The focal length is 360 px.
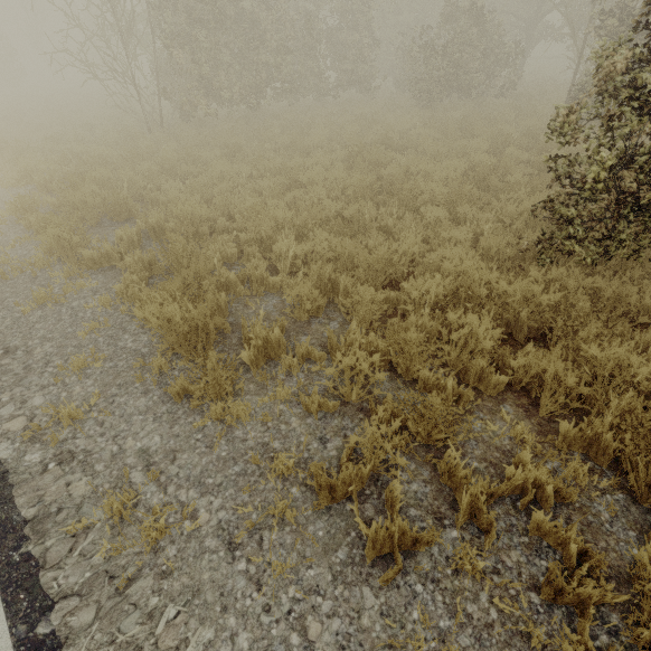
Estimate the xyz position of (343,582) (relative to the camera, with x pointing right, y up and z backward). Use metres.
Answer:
(0.11, -1.58, -2.23)

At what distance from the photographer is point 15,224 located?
705cm

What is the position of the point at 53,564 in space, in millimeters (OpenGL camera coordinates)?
(-1761, -1541, -2290)

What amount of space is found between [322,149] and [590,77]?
834 centimetres

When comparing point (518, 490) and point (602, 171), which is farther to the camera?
point (602, 171)

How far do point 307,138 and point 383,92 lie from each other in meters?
13.0

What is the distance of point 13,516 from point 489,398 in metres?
3.90

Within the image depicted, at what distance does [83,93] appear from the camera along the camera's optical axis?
27.3m

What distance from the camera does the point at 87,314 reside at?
14.8ft

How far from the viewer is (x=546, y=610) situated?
2.12 m

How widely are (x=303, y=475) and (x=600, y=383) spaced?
2.87 meters

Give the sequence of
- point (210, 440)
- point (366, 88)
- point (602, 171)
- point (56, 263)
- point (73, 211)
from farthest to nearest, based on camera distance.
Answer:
point (366, 88) > point (73, 211) > point (56, 263) > point (602, 171) > point (210, 440)

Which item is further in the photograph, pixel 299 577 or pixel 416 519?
pixel 416 519

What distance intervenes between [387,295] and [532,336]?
1.75 metres

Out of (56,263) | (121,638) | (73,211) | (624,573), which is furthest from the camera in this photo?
(73,211)

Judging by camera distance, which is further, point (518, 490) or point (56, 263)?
point (56, 263)

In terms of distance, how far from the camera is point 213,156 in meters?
10.2

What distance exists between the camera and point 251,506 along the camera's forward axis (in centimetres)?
260

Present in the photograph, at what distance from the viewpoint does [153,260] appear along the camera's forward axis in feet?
16.9

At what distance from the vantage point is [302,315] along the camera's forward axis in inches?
168

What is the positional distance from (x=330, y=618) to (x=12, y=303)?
543 cm

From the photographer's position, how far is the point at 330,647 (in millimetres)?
1996

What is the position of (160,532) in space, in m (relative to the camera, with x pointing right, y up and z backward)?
(-1.11, -1.40, -2.40)
